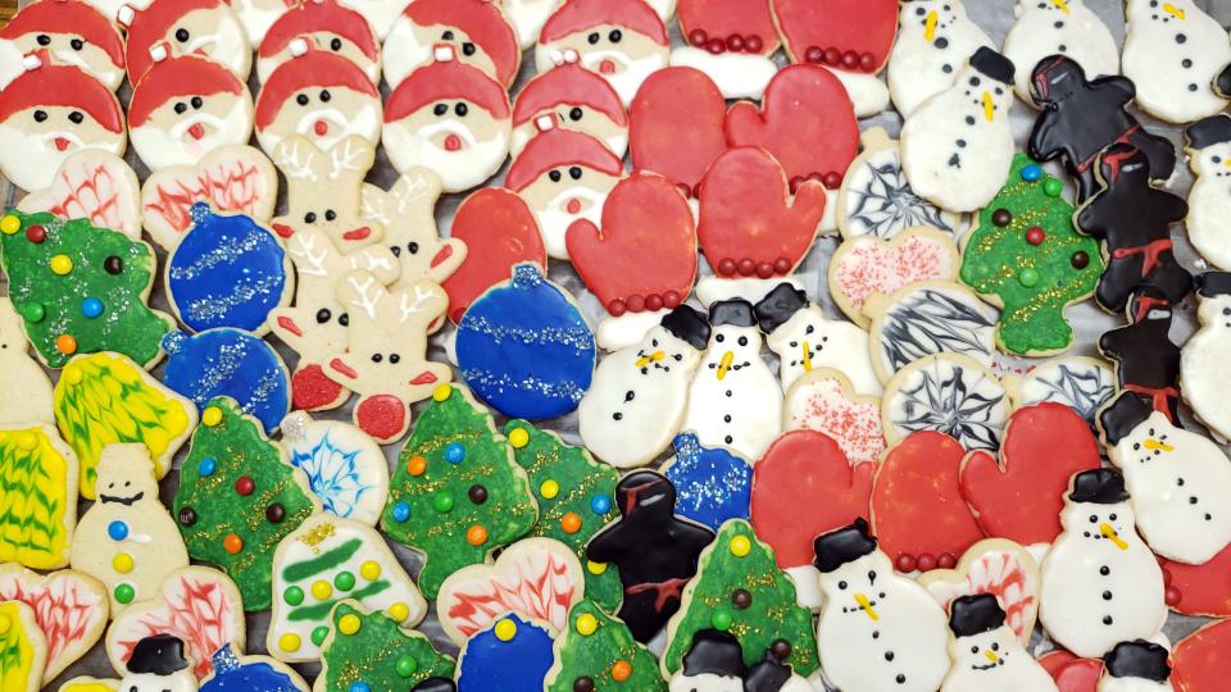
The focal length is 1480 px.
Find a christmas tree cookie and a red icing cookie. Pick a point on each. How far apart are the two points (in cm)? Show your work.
Christmas tree cookie: pixel (239, 497), depth ≈ 70.6 cm
Red icing cookie: pixel (1029, 473), depth ≈ 70.5 cm
Gap across the image ≈ 37.6 cm
Depth gap = 70.6 - 70.5 = 0.1 cm
Straight-line distance = sqrt(gap across the image^2 + depth gap^2) = sqrt(37.6^2 + 0.1^2) = 37.6 cm
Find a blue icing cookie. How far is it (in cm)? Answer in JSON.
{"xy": [526, 347], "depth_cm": 71.3}
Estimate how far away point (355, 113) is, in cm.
74.6
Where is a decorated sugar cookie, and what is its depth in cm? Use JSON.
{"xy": [1100, 570], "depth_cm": 69.7}
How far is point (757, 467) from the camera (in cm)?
70.5
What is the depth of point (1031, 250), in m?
0.731
